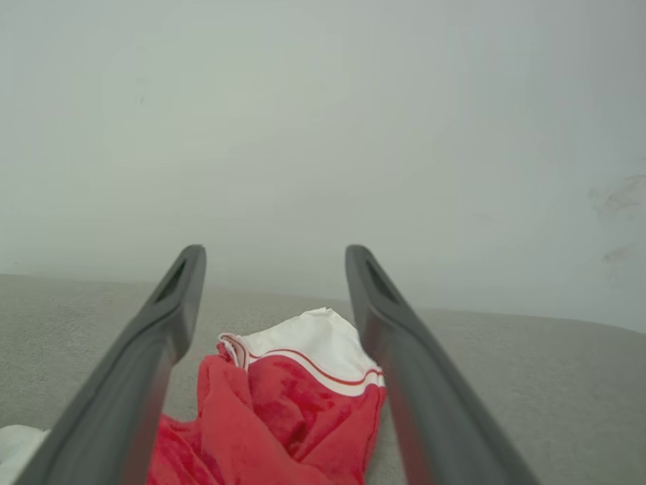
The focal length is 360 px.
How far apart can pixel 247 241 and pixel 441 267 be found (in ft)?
1.085

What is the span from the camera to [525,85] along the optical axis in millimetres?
509

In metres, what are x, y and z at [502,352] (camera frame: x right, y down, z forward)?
(0.179, 0.110, 0.379)

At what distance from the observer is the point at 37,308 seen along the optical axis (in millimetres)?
390

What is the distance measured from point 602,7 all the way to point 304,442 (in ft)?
2.037

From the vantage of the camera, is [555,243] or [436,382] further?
[555,243]

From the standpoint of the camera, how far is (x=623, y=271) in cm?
60.2

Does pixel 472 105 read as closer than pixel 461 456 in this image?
No

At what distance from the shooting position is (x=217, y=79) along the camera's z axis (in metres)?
0.516

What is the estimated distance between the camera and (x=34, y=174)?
1.919ft

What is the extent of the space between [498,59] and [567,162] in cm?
18.1

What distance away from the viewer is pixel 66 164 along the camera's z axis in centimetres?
57.6

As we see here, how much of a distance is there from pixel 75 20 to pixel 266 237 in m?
0.466

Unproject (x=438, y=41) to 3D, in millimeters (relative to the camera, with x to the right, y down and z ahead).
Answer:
(156, -274, 492)

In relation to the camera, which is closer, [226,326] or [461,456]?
[461,456]

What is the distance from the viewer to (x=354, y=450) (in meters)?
0.218

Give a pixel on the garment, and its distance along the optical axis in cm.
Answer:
(280, 420), 24.2 cm

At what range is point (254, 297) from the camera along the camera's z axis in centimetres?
46.0
